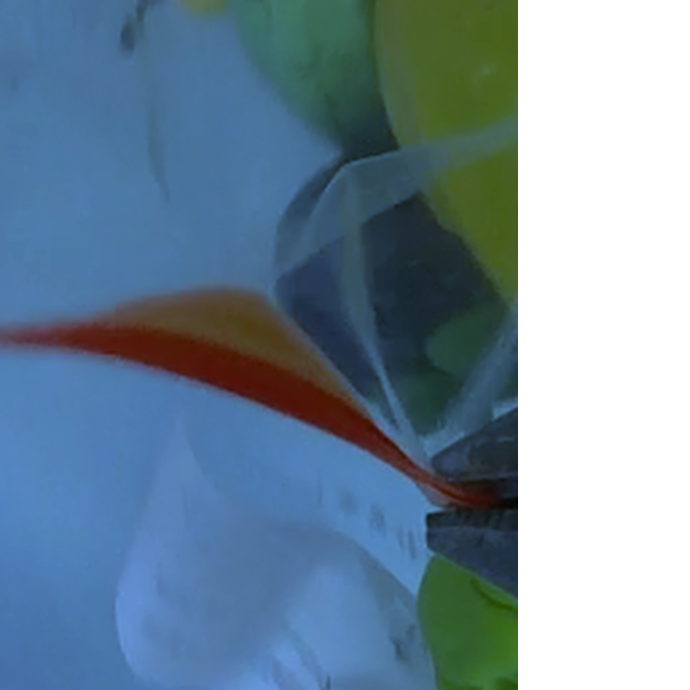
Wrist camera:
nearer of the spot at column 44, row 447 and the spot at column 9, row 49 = The spot at column 9, row 49.
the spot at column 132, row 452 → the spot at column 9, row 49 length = 17.6cm.
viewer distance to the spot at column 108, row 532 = 55.6cm.
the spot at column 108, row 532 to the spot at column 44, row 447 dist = 5.2cm.
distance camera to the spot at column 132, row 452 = 52.7cm.
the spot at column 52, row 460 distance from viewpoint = 54.9cm.
